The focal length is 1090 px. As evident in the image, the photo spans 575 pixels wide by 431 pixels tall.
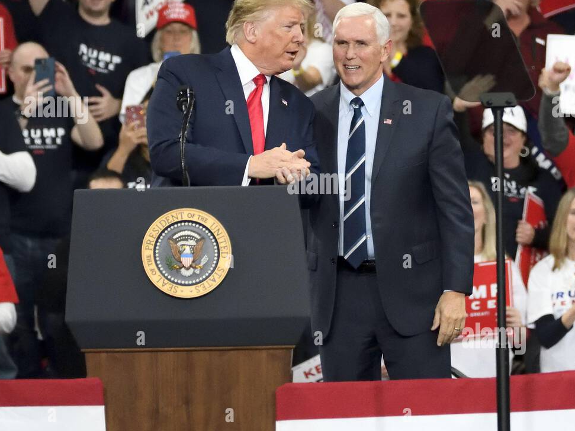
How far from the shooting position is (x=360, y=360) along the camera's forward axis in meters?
3.10

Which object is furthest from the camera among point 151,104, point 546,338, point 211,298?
point 546,338

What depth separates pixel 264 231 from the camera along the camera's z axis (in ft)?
7.65

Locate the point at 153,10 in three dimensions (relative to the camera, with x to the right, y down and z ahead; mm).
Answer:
(-696, -1063, 5657)

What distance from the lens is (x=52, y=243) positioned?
5.37 m

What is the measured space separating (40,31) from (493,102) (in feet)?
11.5

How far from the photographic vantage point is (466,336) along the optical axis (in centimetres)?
492

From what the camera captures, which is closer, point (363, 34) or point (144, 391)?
point (144, 391)

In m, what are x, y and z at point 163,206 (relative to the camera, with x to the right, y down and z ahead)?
(-0.27, -0.02, 2.33)

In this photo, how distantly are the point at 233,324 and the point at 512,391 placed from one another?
85cm

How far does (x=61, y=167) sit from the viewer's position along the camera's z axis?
5.43 m

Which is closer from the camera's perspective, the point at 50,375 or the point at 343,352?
the point at 343,352

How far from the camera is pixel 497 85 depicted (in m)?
4.91

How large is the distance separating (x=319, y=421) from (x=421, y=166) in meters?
0.83

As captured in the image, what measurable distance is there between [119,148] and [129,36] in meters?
0.64

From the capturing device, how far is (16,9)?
5.70m

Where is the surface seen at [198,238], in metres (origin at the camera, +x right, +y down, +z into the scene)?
(-0.19, 0.05, 2.31)

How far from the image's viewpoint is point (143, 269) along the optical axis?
7.59 ft

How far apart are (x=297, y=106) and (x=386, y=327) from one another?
2.21 feet

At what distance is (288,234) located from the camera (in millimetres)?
2341

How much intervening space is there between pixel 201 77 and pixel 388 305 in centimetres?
82

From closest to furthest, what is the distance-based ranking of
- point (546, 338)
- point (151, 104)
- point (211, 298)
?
point (211, 298) → point (151, 104) → point (546, 338)

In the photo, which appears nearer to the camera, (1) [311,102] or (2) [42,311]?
(1) [311,102]
